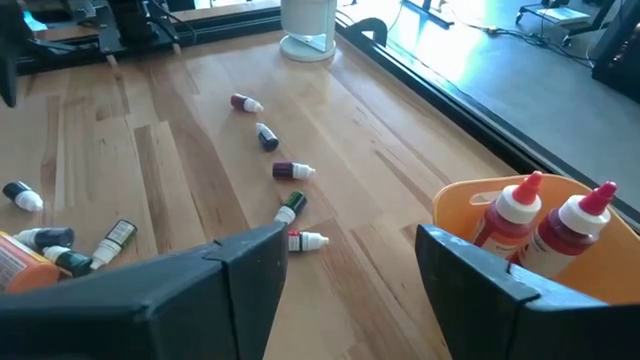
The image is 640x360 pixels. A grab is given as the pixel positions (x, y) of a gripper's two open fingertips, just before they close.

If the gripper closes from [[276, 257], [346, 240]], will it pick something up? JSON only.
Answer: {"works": true}

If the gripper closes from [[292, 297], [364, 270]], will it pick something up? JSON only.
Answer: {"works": false, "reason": "misses"}

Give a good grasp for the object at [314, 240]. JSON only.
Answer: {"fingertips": [[310, 230], [313, 262]]}

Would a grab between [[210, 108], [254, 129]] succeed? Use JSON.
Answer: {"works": false, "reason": "misses"}

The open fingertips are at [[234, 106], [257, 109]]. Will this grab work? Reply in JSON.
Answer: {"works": false, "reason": "too_narrow"}

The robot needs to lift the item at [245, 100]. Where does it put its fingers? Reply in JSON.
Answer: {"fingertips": [[227, 98], [266, 116]]}

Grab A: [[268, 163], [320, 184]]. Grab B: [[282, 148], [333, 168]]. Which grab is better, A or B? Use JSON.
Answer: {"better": "A", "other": "misses"}

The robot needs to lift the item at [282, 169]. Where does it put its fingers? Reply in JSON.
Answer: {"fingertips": [[259, 164], [329, 183]]}

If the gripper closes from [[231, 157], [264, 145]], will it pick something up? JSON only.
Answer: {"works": false, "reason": "finger_hits_object"}

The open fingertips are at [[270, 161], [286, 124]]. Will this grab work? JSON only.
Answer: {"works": false, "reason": "slips"}

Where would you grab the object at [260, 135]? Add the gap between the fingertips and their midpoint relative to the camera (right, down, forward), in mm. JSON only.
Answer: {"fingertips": [[250, 144], [278, 135]], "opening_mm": 39, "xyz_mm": [-79, -53, 418]}

